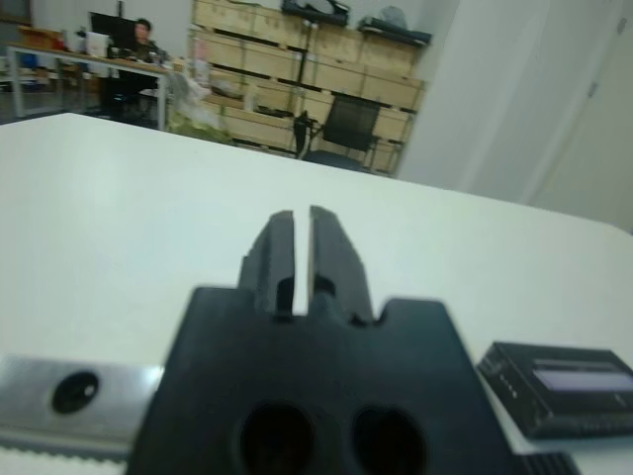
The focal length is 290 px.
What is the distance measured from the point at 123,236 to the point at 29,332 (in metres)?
0.120

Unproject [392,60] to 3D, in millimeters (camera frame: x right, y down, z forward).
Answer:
(948, -1877, 3053)

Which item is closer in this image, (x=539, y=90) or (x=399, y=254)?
(x=399, y=254)

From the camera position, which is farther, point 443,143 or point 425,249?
point 443,143

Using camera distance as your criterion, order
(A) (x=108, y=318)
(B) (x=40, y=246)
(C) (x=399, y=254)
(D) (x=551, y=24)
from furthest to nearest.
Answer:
(D) (x=551, y=24) > (C) (x=399, y=254) > (B) (x=40, y=246) > (A) (x=108, y=318)

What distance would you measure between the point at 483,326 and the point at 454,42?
313.9 cm

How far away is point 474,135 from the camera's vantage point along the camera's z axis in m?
2.810

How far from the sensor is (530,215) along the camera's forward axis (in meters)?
0.685

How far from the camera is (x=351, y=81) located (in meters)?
2.981

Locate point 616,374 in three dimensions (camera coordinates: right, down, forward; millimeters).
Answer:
(229, 98, 200)

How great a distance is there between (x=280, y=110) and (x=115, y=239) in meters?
3.221

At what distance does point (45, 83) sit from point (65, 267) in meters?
4.870

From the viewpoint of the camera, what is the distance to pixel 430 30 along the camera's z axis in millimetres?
2867

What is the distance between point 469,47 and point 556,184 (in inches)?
57.96

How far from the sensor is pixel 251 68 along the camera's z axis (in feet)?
10.079

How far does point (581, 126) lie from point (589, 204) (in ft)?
2.455

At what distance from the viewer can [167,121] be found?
2825mm

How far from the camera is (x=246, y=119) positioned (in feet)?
9.972

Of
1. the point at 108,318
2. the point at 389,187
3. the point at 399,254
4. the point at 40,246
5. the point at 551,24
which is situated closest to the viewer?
the point at 108,318

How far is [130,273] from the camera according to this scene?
232mm

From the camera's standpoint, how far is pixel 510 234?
0.530m

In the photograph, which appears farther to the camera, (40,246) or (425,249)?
(425,249)

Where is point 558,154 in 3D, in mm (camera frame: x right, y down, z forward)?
(2429, -802, 2717)
